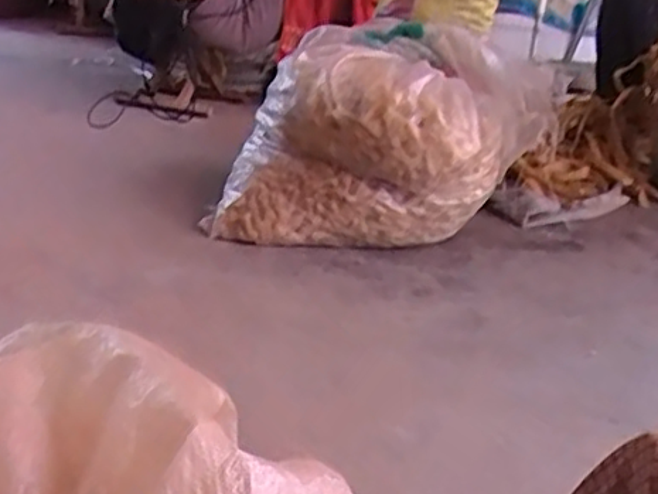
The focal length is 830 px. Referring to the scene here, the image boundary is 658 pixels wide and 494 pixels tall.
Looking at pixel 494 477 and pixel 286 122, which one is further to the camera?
pixel 286 122

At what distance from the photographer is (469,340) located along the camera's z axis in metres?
1.134

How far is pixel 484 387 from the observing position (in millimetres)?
1030

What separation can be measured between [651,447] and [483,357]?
2.734 ft

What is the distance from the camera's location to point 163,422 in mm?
490

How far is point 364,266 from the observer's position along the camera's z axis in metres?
1.390

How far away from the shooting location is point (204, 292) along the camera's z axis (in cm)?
119.5

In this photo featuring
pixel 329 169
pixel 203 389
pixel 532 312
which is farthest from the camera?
pixel 329 169

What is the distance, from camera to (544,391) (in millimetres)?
1031

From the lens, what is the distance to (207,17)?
2173mm

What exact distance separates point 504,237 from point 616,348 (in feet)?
1.346

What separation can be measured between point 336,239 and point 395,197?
13.3 centimetres

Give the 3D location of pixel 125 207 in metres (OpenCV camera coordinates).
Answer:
(-0.445, -0.086, 1.809)

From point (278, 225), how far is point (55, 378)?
83.0 cm

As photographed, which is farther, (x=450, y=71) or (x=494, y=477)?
(x=450, y=71)

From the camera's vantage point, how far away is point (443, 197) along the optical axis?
4.599 ft

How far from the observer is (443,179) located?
54.02 inches

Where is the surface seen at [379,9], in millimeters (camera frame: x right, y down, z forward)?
(158, -739, 2584)

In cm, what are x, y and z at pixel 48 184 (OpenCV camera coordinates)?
(-66.6, -14.8, 197.0)

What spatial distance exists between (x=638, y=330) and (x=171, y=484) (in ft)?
3.150

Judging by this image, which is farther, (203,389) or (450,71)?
(450,71)

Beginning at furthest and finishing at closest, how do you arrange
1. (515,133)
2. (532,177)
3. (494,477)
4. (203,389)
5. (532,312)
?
(532,177) > (515,133) > (532,312) > (494,477) > (203,389)

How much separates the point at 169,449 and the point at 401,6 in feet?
7.317
